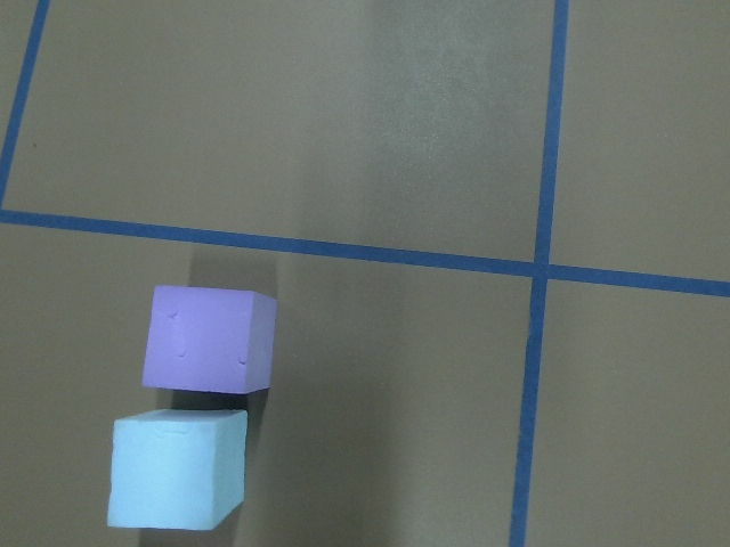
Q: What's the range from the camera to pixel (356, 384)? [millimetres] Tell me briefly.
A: Estimated at 360 mm.
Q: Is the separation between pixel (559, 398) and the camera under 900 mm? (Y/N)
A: Y
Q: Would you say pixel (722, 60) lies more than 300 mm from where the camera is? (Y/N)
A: Y
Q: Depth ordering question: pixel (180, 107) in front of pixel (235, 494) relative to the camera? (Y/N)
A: N
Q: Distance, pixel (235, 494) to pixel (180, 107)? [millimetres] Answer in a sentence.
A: The distance is about 276 mm.
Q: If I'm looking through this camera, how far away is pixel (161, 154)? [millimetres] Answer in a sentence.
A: That's 388 mm.
